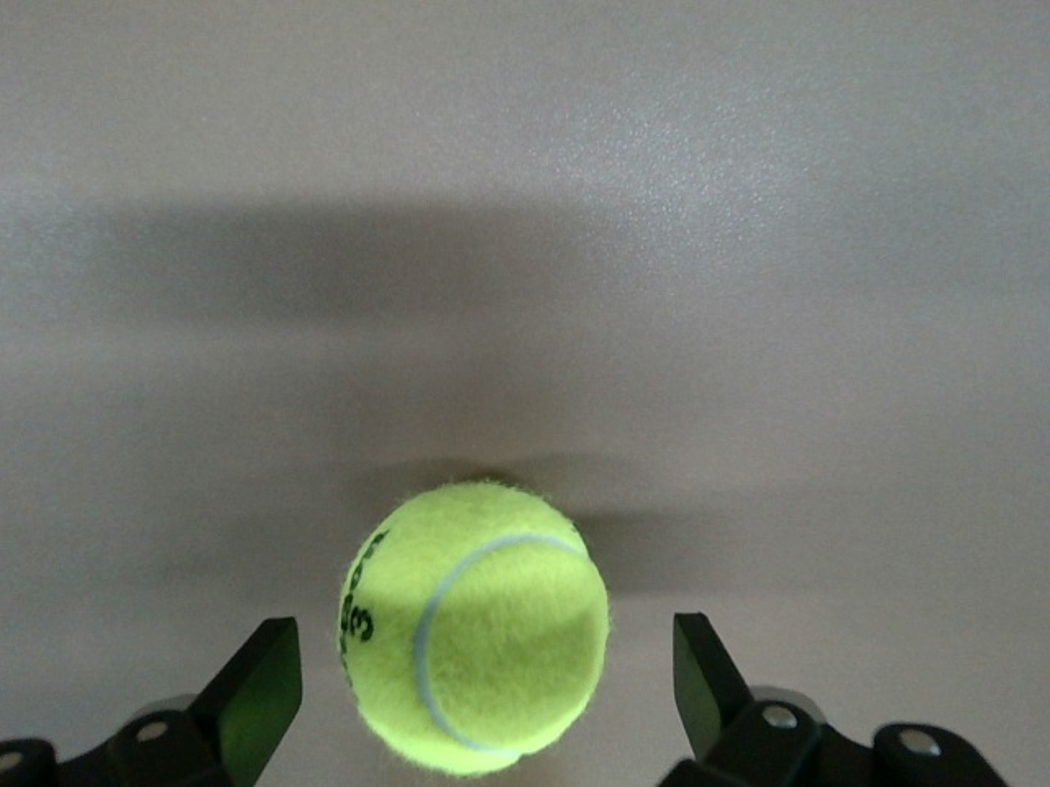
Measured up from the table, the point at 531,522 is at 33 millimeters.
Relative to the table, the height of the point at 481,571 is 46 millimeters.
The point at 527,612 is 49 millimeters above the table.
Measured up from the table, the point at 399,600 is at 49 millimeters.
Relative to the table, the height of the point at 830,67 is 0 millimeters.
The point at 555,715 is 54 millimeters above the table.
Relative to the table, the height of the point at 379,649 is 53 millimeters.
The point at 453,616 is 53 millimeters above the table.
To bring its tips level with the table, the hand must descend 30 millimeters.
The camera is 172 millimeters above the table.
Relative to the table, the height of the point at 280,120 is 0 millimeters.
